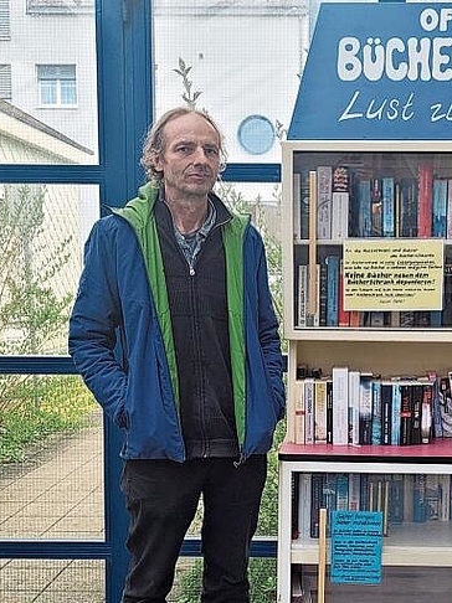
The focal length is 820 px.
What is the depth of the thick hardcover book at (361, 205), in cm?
240.4
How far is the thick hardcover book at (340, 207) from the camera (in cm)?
239.8
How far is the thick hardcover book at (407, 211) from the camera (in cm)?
239.6
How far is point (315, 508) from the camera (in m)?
2.34
